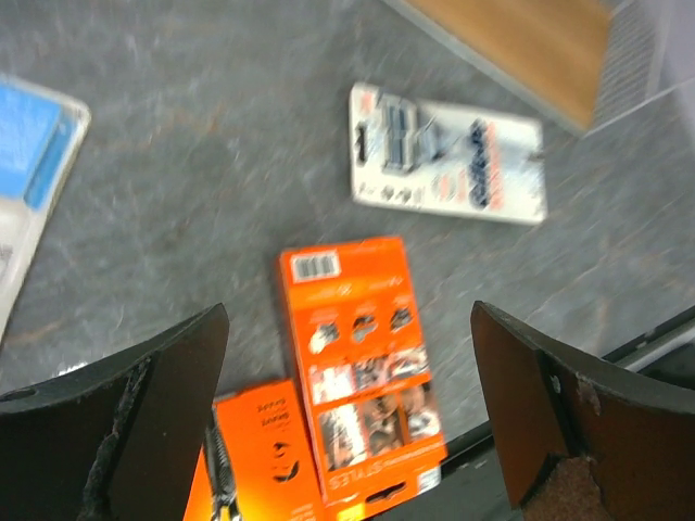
Along the line the hand is pointing, how far ahead of the fingertips does the box at (x=361, y=357) lie? Roughly is fine. Tell me briefly.
Around 6 cm to go.
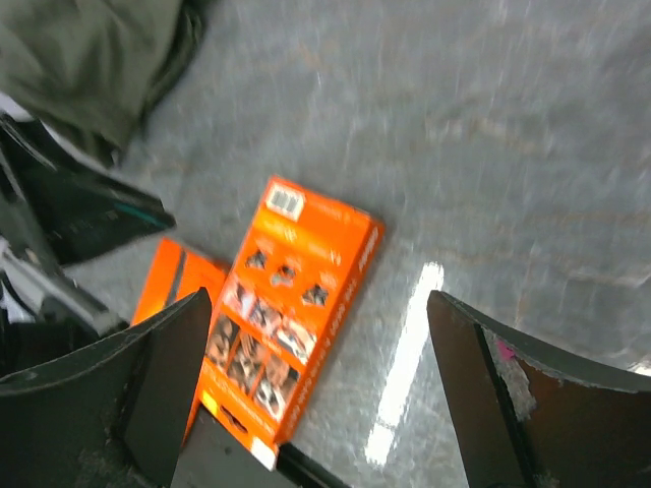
Along the line the hand is pointing, how far ahead of the fingertips does the orange pack at (x=308, y=248) lie? Roughly is fine. Tell me briefly.
Around 10 cm to go.
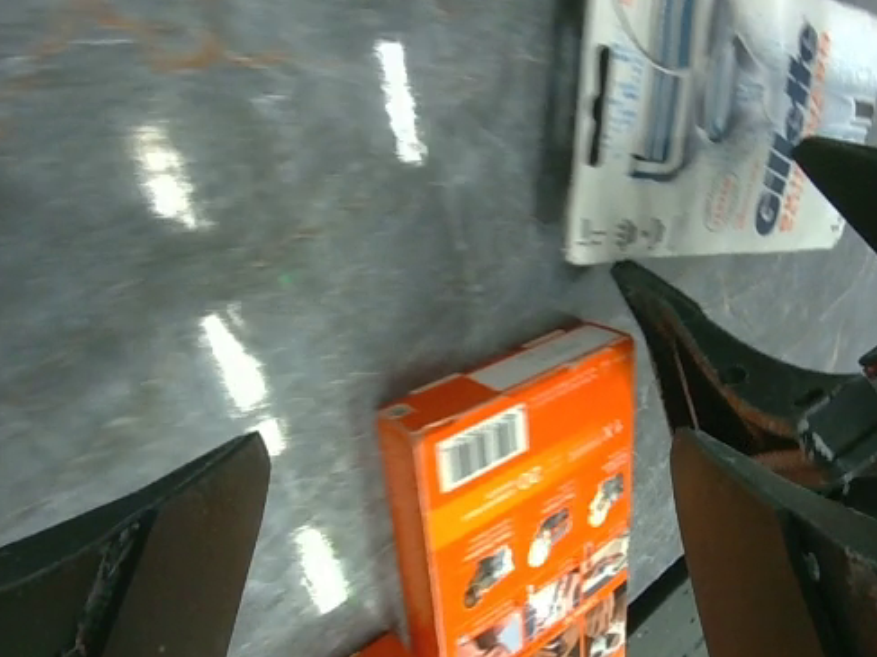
Along the line the hand is pointing, how far ahead of the fingertips does the Gillette blister pack lie? Roughly is fine. Tell me briefly.
Around 16 cm to go.
